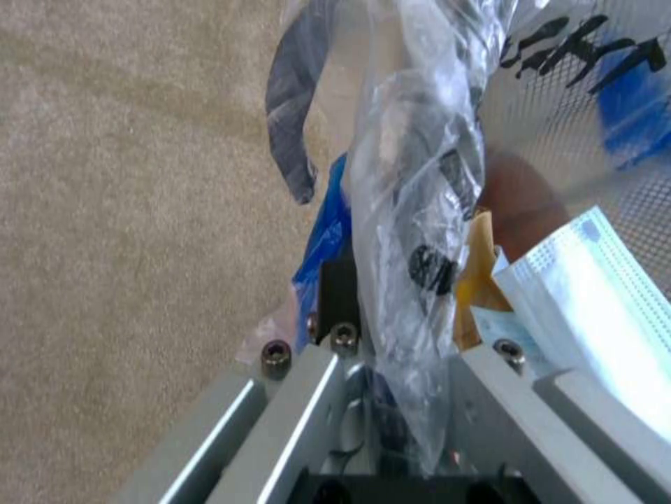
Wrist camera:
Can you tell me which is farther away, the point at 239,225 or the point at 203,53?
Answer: point at 203,53
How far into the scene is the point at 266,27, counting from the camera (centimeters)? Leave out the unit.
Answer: 64.1
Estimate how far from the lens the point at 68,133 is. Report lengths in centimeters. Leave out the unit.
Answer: 42.5
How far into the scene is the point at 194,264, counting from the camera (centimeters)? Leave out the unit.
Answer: 43.3
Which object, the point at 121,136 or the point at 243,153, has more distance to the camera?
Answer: point at 243,153
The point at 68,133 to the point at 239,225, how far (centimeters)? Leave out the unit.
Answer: 22.4
